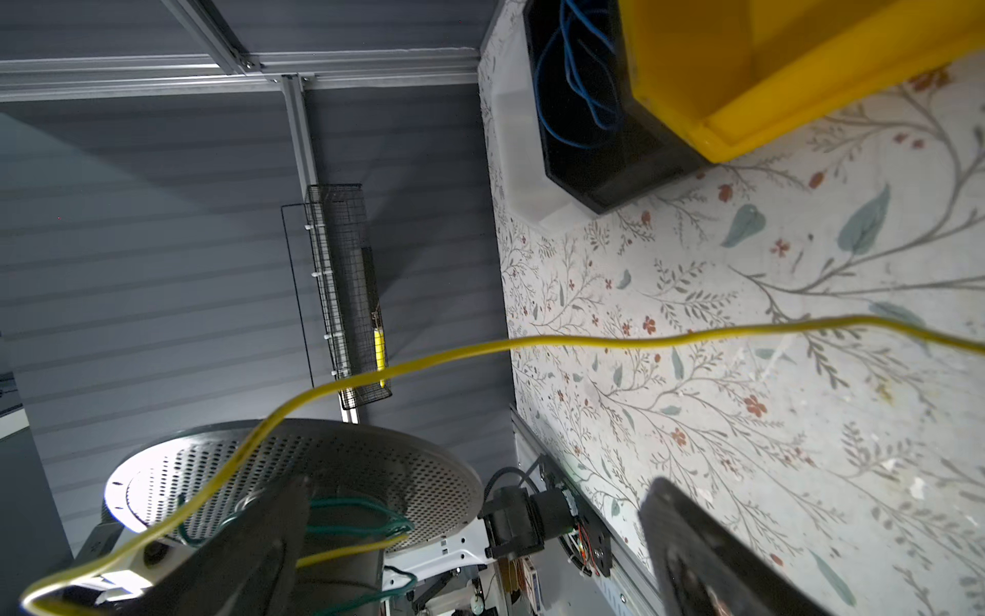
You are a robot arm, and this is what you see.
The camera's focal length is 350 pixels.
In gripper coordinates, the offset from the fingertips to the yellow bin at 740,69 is 6.1 inches right, 4.3 inches up and 6.6 inches forward.
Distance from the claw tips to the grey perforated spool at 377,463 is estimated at 3.4 inches.
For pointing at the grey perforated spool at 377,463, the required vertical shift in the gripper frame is down.
